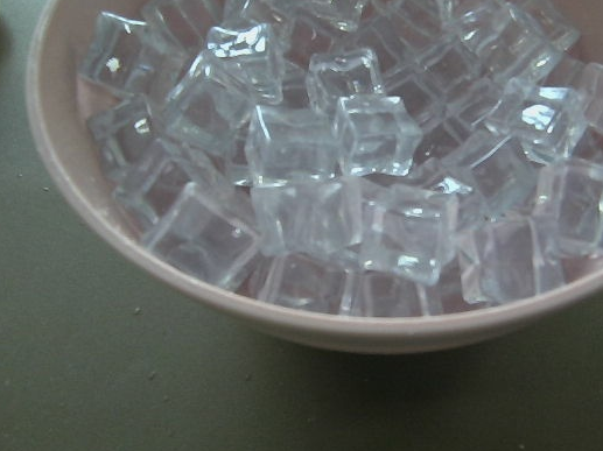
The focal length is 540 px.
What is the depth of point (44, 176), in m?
0.248
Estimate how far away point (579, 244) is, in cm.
15.0
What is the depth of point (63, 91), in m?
0.157
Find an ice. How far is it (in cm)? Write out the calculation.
Position in the image: (379, 138)
Endpoints: (335, 135), (421, 135)
Size in pixels = 421 - 335 = 86 px
Physical size ≈ 3.0 cm
Depth = focal length · physical size / size in pixels = 540 · 3.0 / 86 = 18.8 cm
